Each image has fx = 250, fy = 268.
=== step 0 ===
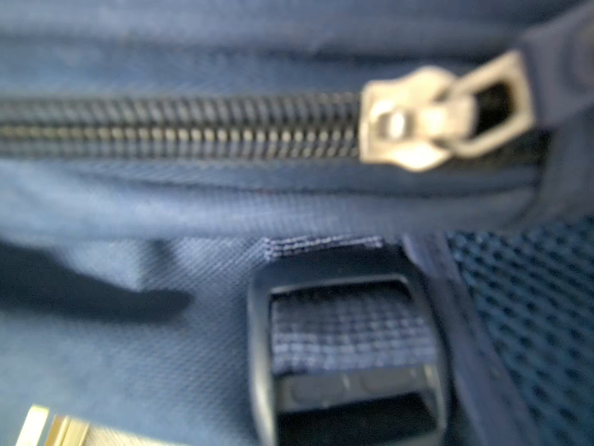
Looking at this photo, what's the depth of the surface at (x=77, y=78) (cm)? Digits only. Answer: 5.4
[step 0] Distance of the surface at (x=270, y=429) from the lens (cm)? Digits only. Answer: 6.2
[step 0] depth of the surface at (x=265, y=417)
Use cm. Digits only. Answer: 7.0
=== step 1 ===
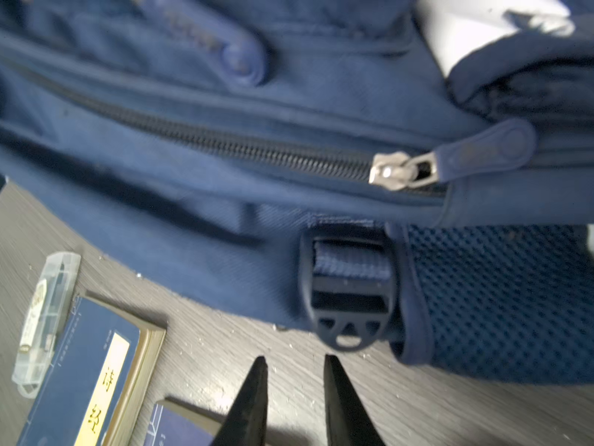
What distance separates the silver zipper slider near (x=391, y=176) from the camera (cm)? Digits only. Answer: 7.3
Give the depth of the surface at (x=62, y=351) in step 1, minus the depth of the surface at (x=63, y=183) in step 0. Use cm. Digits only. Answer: 20.2
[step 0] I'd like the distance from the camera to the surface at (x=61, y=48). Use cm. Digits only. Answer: 5.3
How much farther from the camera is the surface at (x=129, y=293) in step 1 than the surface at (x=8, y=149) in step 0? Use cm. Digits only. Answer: 20.9
